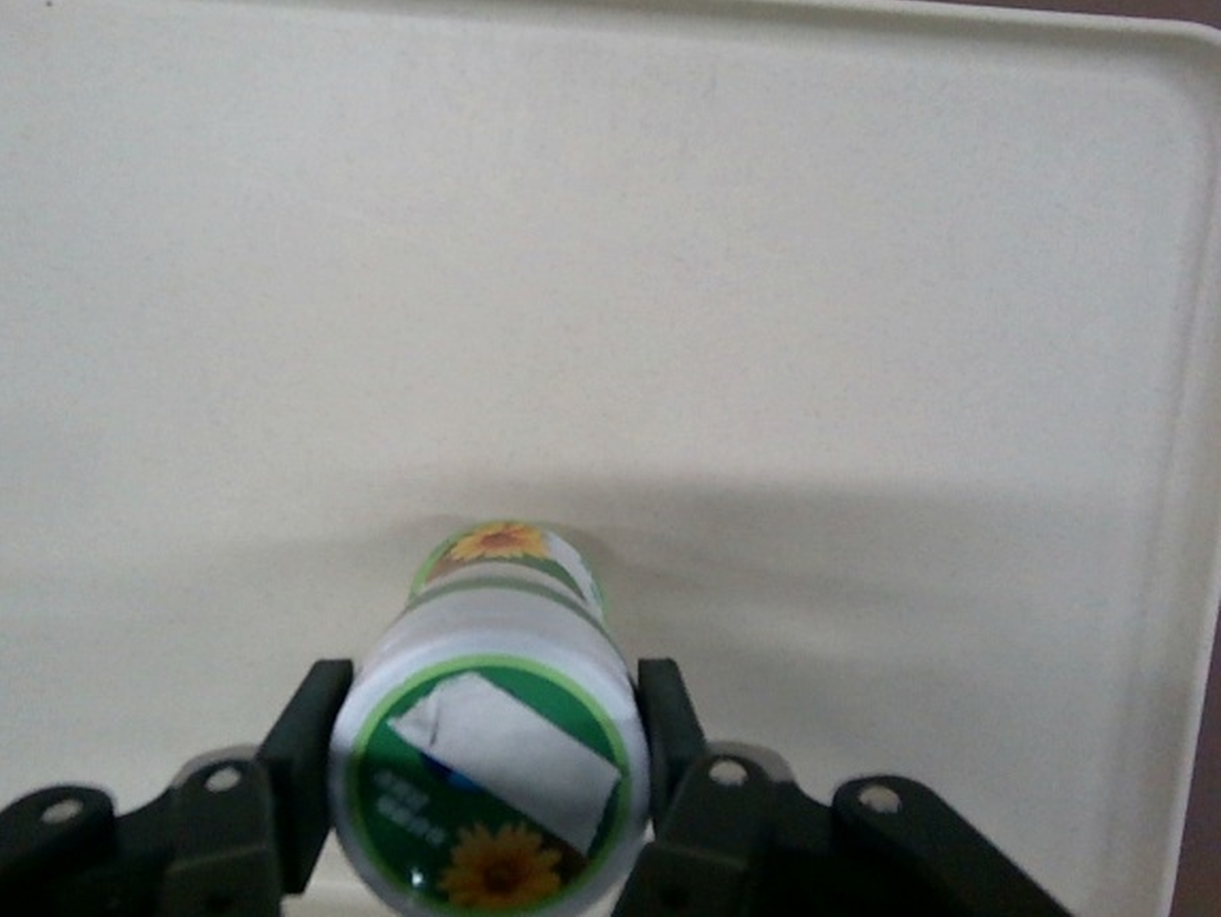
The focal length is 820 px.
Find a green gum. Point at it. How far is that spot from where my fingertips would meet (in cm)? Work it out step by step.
Where the fingertips would meet: pixel (498, 689), depth ≈ 15.5 cm
Green gum: pixel (490, 756), depth ≈ 12.9 cm
Forward = object depth - fingertip depth = 12.9 - 15.5 = -2.6 cm
Right of the fingertips ≈ 0.0 cm
Down from the fingertips ≈ 0.2 cm
Total distance = √(forward² + right² + down²) = √((-2.6)² + 0.0² + 0.2²) = 2.6 cm
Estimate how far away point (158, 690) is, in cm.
23.5
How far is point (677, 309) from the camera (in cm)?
22.5
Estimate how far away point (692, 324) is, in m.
0.23
